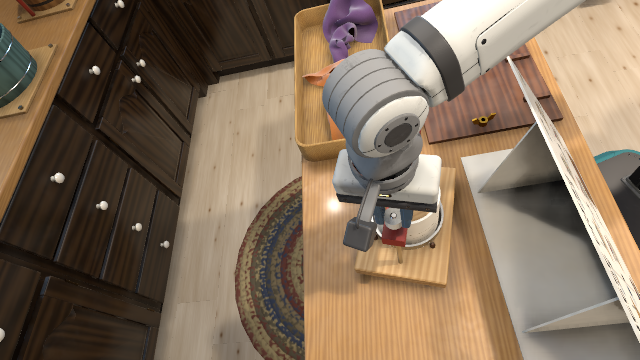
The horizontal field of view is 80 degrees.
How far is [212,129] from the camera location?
2.213 metres

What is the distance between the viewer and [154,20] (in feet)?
6.254

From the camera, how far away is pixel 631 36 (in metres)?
1.880

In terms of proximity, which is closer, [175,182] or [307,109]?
[307,109]

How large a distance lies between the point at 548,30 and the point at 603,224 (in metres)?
1.816

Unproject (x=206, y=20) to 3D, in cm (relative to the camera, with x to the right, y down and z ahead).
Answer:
(-59.4, -83.5, 199.1)

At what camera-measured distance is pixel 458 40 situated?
0.272m

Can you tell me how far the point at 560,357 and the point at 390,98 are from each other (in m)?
0.538

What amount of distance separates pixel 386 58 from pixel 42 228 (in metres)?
1.202

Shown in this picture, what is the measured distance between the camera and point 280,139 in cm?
206.0

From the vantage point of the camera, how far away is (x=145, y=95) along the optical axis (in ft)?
5.588

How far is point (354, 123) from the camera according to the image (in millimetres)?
285

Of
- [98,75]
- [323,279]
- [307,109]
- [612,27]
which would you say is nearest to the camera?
[323,279]

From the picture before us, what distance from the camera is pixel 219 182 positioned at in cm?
200.8

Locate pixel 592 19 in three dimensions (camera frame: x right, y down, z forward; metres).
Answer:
(1.423, -0.838, 1.986)

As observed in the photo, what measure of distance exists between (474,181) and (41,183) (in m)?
1.190

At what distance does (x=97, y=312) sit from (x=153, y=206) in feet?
1.664

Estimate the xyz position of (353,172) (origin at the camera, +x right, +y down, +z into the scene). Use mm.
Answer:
(33, -7, 376)

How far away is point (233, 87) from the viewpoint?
235.2cm

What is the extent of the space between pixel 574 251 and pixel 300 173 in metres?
1.393

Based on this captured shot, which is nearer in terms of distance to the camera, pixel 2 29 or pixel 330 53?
pixel 330 53

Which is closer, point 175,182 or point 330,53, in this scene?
point 330,53

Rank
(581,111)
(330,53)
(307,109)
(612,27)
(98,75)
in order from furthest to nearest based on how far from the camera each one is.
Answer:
(612,27) → (581,111) → (98,75) → (330,53) → (307,109)
